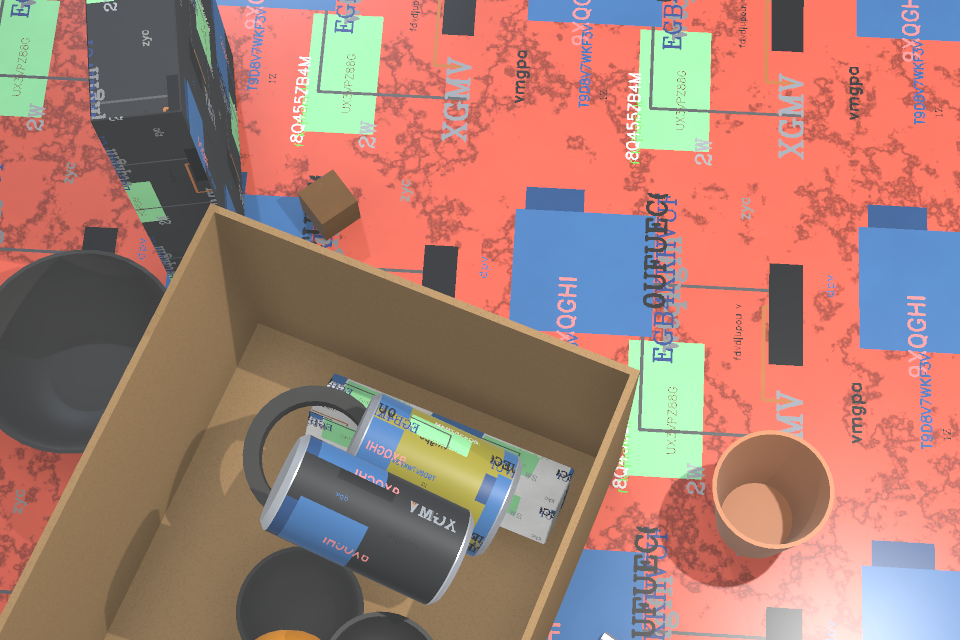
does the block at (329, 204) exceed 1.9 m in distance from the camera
nope
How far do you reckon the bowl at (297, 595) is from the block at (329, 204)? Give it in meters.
0.30 m
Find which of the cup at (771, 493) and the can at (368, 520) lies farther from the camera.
the cup
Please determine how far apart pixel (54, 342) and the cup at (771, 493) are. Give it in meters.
0.55 m
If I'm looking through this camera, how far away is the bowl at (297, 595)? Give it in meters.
1.27 m
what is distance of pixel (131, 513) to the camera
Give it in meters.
1.22 m
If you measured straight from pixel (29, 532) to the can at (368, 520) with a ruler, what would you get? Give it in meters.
0.35 m
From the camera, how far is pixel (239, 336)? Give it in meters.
1.31 m
